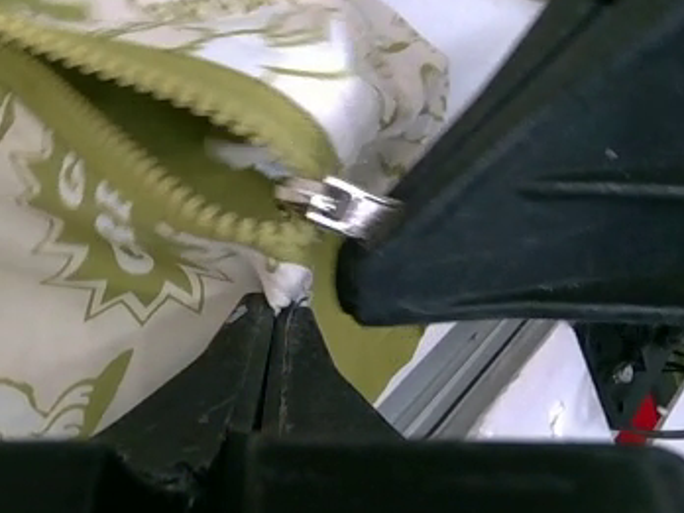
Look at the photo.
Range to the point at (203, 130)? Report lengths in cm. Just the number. 16.1
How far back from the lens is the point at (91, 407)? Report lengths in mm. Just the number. 218
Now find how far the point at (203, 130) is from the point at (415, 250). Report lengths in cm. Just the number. 5.6
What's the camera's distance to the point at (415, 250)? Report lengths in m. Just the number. 0.134
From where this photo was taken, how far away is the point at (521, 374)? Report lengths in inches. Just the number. 15.4
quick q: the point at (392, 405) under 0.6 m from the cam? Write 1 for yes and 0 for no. 1
